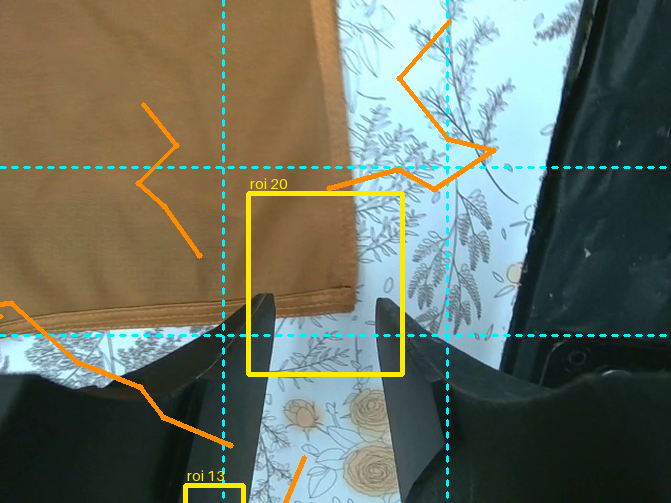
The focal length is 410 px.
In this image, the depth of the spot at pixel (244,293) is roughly 8.0 inches.
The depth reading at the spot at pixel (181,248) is 7.8 inches.
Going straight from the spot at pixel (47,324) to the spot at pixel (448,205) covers 8.4 inches.
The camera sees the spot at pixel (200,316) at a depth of 8.2 inches.
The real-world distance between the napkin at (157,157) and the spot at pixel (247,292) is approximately 3.0 inches.
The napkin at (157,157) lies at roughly 7.3 inches from the camera.
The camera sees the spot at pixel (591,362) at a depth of 8.1 inches.
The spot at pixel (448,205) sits 7.4 inches from the camera.
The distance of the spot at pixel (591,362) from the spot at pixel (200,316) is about 7.8 inches.
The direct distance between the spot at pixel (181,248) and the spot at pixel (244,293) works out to 1.5 inches.
